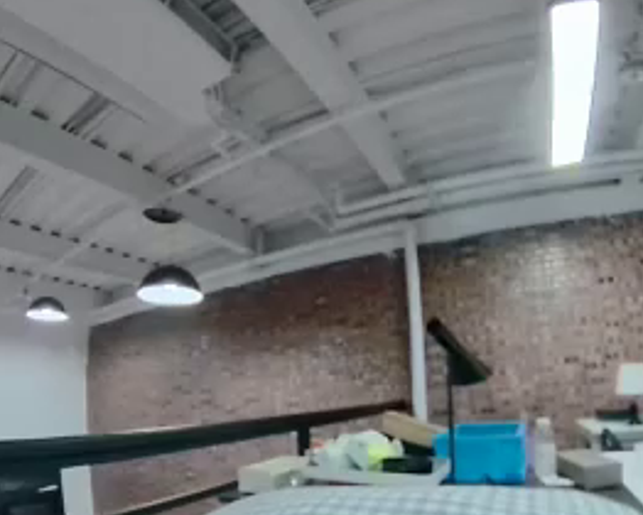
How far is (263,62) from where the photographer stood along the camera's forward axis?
2.23m

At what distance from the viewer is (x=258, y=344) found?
3944 millimetres

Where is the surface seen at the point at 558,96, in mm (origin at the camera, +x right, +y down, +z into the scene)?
(1101, -833, 1596)

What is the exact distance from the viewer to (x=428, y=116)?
267.8cm

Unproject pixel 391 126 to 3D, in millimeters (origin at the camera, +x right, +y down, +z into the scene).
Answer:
(508, -1000, 2801)

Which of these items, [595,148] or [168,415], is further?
[168,415]

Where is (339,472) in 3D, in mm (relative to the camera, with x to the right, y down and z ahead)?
(42, 550, 842)

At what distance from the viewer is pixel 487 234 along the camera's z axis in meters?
3.07

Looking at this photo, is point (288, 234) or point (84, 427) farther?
point (84, 427)

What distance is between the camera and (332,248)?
3773 mm

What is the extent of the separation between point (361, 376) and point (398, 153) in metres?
1.95

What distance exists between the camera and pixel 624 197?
8.325 feet

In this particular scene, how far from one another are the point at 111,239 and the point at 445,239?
12.677 ft

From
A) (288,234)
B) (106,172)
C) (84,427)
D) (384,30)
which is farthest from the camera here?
(84,427)

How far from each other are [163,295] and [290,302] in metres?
1.38

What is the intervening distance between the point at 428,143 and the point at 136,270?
419.4 centimetres

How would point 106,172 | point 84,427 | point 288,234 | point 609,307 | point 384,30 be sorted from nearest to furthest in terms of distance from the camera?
point 384,30 < point 609,307 < point 106,172 < point 288,234 < point 84,427

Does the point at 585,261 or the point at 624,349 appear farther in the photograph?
the point at 585,261

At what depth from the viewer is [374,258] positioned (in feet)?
11.70

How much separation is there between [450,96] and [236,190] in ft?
6.85

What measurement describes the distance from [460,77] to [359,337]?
2.30m

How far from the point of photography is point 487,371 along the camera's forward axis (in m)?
0.96

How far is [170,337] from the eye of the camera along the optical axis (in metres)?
4.78
